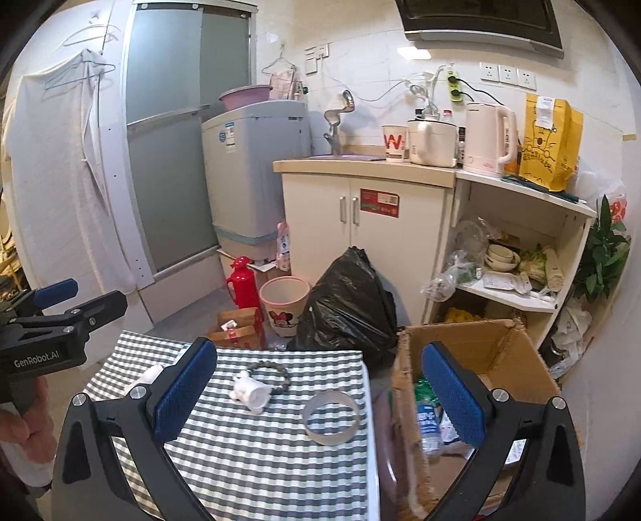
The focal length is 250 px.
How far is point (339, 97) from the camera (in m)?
0.968
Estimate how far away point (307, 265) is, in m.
1.166
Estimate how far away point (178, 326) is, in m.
1.273
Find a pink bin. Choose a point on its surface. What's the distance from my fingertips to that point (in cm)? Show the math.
Where the fingertips would meet: at (322, 337), depth: about 12.9 cm
Pink bin: at (285, 305), depth: about 107.1 cm
Ahead = object depth - fingertip depth = 107.1 - 12.9 = 94.2 cm
Right of the fingertips: about -15.5 cm
Down from the fingertips: about 12.1 cm
Distance = sqrt(ahead^2 + right^2 + down^2) = sqrt(94.2^2 + (-15.5)^2 + 12.1^2) = 96.2 cm
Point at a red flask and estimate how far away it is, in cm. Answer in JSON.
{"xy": [242, 283], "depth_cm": 115.8}
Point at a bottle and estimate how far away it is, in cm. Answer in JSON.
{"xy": [429, 421], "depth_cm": 28.3}
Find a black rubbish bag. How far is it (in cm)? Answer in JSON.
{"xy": [345, 305], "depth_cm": 88.8}
